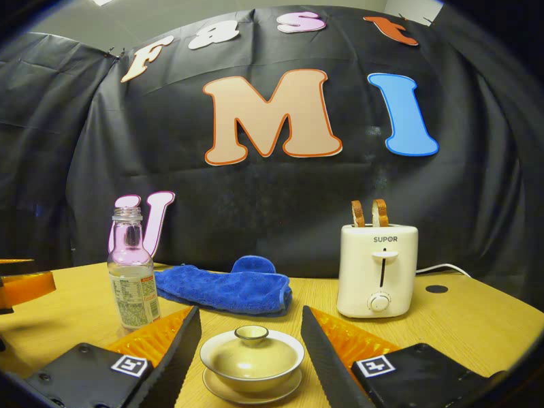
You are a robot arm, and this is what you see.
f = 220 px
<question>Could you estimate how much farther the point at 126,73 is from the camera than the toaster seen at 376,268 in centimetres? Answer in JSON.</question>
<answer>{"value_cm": 48.4}</answer>
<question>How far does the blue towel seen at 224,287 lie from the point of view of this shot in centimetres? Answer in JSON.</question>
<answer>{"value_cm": 39.1}</answer>
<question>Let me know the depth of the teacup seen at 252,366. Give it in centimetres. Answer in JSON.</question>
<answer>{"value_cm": 12.5}</answer>
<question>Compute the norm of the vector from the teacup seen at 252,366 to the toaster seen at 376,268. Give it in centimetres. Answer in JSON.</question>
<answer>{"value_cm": 23.8}</answer>
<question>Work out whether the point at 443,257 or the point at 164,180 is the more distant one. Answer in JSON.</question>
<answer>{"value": "point at 164,180"}</answer>
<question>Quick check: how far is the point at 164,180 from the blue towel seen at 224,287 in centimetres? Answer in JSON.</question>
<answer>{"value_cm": 46.6}</answer>
